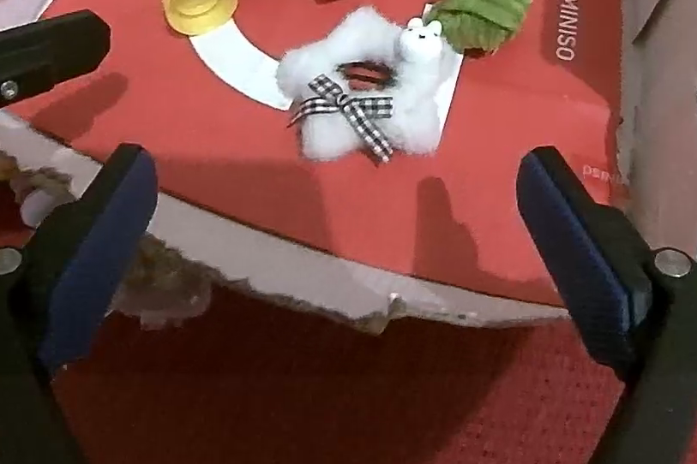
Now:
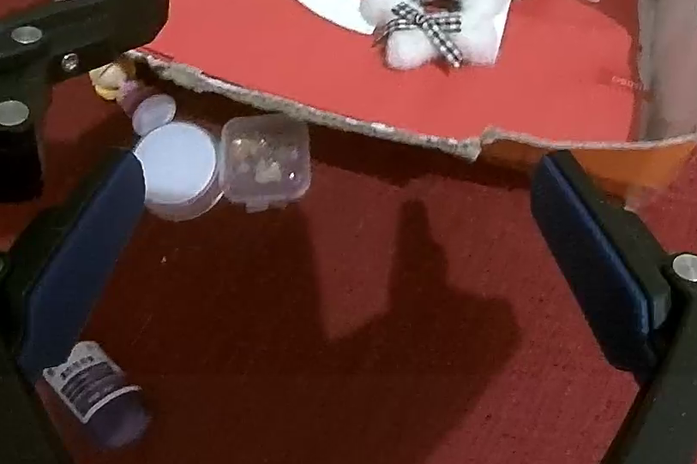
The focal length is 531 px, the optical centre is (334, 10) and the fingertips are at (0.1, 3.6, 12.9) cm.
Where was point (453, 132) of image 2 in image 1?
[376, 254]
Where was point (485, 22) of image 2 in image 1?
[424, 102]
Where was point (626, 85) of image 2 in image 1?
[600, 178]
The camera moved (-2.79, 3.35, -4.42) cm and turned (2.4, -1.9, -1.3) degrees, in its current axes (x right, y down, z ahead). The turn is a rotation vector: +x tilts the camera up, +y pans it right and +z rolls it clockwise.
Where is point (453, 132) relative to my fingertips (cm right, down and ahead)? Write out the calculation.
Same point in image 1: (376, 254)
Lens distortion: large, but it mostly cancels out here
Without the rotation = (376, 254) rotated by (-2.4, 1.9, 1.3) degrees = (389, 283)
Disparity in y = 283 - 132 = 151 px
Pixels from centre = 283 - 10 = 273 px
Depth = (focal length * move down - pixels from centre * move ahead) / disparity = (531 * 3.35 - 273 * (-4.42)) / 151 = (1778.85 - (-1206.66)) / 151 = 2985.51 / 151 = 19.8 cm
Right of the camera ~ 4.6 cm
Down from the camera ~ 4.7 cm
Offset = (right, down, depth) - fingertips = (4.6, 4.7, 19.8) - (0.1, 3.6, 12.9) = (4.5, 1.1, 6.9) cm
Would the fingertips close on that exact spot? no
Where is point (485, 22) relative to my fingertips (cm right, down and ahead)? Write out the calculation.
Same point in image 1: (424, 102)
Lens distortion: small
Without the rotation = (424, 102) rotated by (-2.4, 1.9, 1.3) degrees = (441, 128)
Disparity in y = 128 - 22 = 106 px
Pixels from centre = 128 - 10 = 118 px
Depth = (focal length * move down - pixels from centre * move ahead) / disparity = (531 * 3.35 - 118 * (-4.42)) / 106 = (1778.85 - (-521.56)) / 106 = 2300.41 / 106 = 21.7 cm
Right of the camera ~ 6.4 cm
Down from the camera ~ 0.5 cm
Offset = (right, down, depth) - fingertips = (6.4, 0.5, 21.7) - (0.1, 3.6, 12.9) = (6.3, -3.1, 8.8) cm
Would the fingertips close on that exact spot? no
